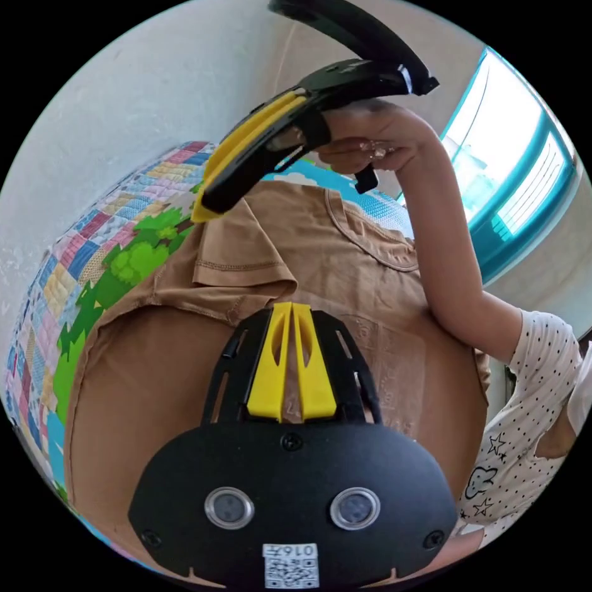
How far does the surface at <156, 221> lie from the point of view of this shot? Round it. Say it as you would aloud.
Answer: Thirteen inches
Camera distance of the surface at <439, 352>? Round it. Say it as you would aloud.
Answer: Eleven inches
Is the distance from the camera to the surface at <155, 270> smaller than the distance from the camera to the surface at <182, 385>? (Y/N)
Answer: N
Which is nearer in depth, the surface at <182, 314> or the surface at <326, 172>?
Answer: The surface at <182, 314>
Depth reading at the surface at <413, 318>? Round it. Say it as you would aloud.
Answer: Twelve inches
